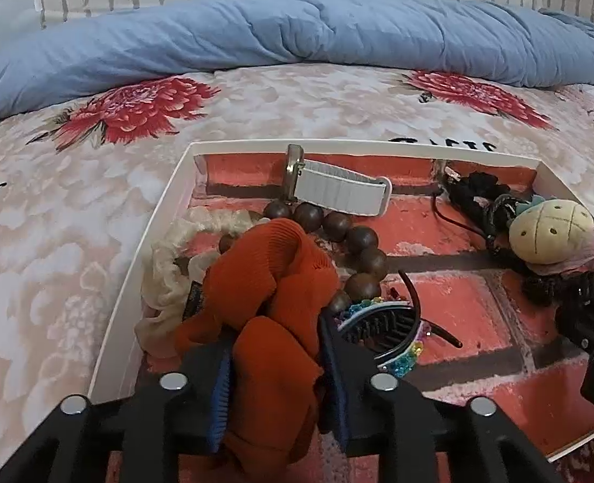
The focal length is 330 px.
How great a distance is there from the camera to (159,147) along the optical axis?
12.33 inches

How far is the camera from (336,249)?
204 millimetres

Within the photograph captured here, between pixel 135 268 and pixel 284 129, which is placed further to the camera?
pixel 284 129

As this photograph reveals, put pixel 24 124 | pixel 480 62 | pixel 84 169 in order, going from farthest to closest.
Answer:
pixel 480 62, pixel 24 124, pixel 84 169

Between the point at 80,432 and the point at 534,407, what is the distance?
7.47 inches

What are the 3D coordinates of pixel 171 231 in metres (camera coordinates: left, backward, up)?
(0.068, -0.173, 0.005)

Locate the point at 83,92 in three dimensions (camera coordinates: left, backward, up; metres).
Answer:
(0.396, -0.485, 0.281)

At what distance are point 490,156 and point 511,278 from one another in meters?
0.13

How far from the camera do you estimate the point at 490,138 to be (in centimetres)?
35.4

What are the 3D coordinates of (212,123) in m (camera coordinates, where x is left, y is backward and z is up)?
(0.097, -0.359, 0.136)

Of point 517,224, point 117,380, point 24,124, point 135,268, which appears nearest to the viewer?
point 117,380

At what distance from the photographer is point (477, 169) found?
26.3cm

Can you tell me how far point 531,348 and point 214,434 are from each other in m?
0.18

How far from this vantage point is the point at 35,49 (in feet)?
1.43

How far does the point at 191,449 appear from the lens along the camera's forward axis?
6.2cm

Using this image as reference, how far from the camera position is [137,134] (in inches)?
13.46

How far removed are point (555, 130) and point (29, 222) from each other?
2.321 feet

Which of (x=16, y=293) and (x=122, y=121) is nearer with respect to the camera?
(x=16, y=293)

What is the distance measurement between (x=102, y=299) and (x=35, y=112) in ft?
1.89

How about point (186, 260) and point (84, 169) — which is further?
point (84, 169)

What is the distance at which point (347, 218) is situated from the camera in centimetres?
20.5

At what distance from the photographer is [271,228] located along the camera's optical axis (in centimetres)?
11.4

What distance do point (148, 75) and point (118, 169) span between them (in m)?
0.34
